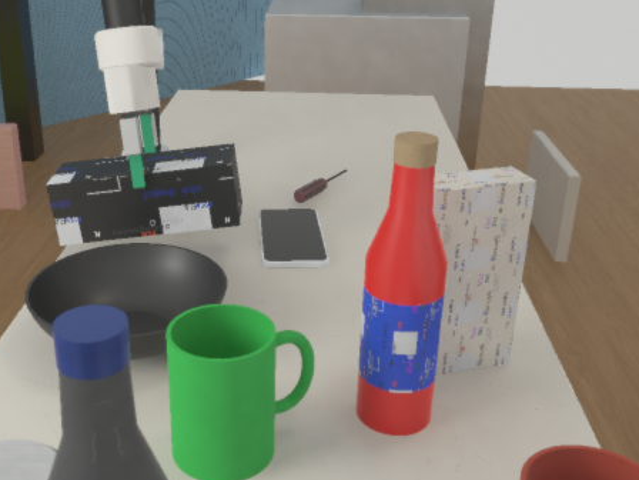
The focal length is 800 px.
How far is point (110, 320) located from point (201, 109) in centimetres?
118.7

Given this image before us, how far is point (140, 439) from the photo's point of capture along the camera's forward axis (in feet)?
1.117

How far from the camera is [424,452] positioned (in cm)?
61.1

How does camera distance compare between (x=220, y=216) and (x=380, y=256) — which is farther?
(x=220, y=216)

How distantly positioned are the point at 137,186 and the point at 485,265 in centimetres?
36.2

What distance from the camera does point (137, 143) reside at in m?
0.792

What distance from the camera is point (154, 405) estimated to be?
64.6cm

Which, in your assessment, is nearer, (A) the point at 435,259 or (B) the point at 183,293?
(A) the point at 435,259

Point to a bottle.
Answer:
(103,465)

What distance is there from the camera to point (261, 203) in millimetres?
1051

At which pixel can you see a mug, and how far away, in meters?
(227,390), 0.535 meters

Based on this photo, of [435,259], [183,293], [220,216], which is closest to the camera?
[435,259]

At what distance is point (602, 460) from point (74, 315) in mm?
308

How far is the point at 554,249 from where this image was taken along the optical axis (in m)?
2.857

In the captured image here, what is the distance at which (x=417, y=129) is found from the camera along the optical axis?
1384mm

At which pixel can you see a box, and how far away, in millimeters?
[481,263], 670 millimeters

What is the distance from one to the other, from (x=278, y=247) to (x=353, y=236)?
0.342ft

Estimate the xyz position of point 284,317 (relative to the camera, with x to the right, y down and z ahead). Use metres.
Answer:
(-0.035, 0.076, 0.783)

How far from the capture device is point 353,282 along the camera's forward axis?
0.857 m

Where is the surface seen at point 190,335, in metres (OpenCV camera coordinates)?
(-0.097, 0.071, 0.589)
